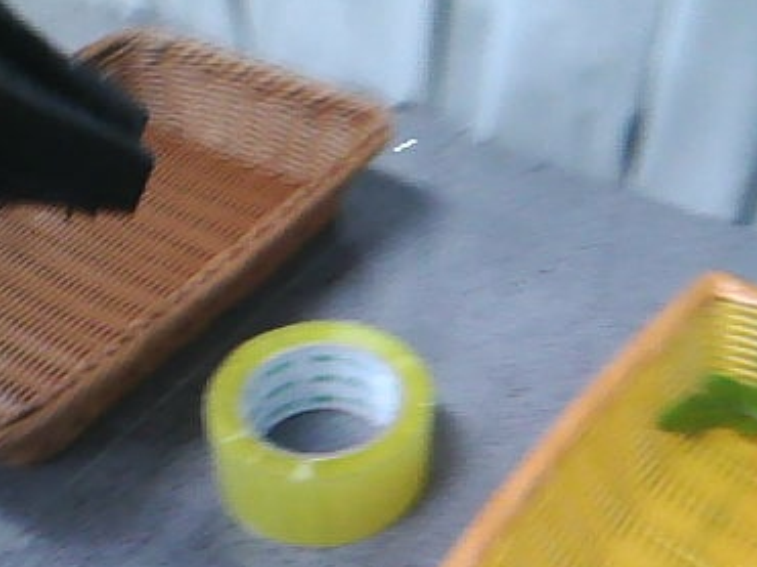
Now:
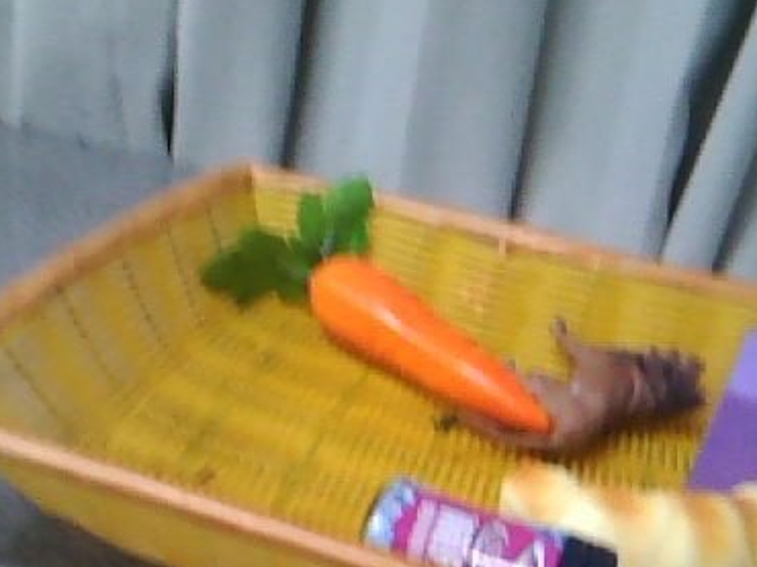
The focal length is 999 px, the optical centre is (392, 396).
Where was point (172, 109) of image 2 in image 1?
[641, 140]
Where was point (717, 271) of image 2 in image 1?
out of view
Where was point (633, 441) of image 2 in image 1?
out of view
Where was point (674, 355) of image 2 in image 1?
out of view
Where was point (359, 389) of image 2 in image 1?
out of view
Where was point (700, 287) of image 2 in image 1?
out of view
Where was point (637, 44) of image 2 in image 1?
out of view
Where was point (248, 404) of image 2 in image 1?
out of view
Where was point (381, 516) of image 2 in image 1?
out of view
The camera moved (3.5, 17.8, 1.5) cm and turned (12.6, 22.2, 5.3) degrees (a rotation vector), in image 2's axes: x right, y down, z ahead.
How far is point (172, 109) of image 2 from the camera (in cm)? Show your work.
Same point in image 1: (641, 140)
Lens distortion: small
Without the rotation = (641, 140) rotated by (-12.6, -22.2, -5.3) degrees = (232, 367)
Parallax in y = 367 − 109 = 258 px
Pixels from centre = 367 − 396 = -29 px
Depth = (focal length × move down − pixels from centre × move ahead) / parallax = (999 × 17.8 − (-29) × 1.5) / 258 = (17782.2 − (-43.5)) / 258 = 17825.7 / 258 = 69.1 cm
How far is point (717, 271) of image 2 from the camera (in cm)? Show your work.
Same point in image 1: out of view, so can't triangulate
Depth ≈ 69.3 cm
